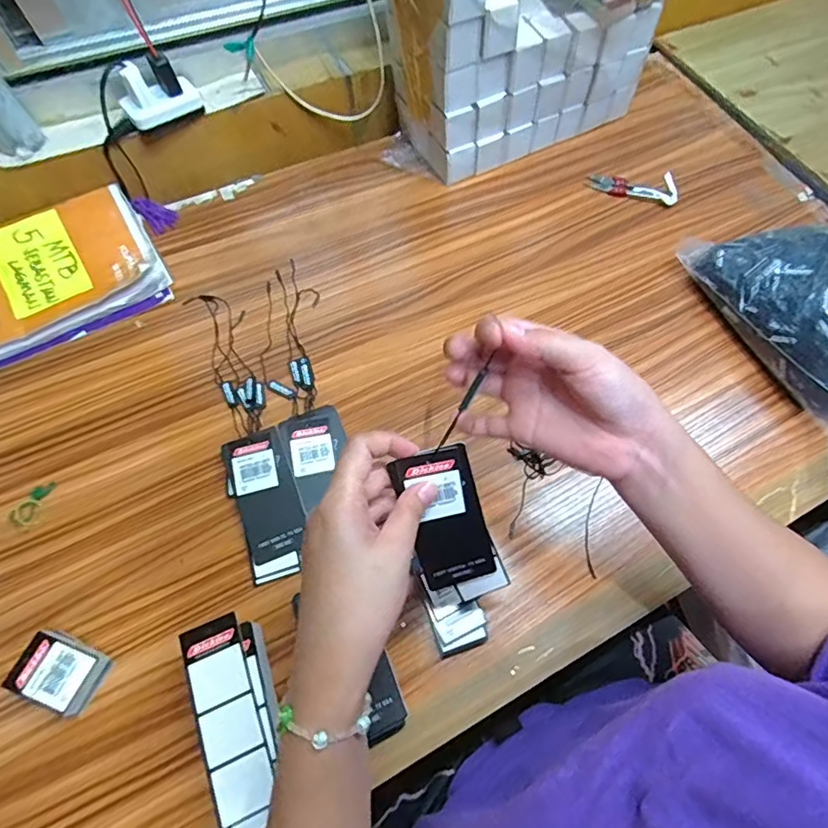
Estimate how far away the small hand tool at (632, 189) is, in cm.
62.5
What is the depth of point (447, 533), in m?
0.337
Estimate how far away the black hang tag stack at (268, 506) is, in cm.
43.2
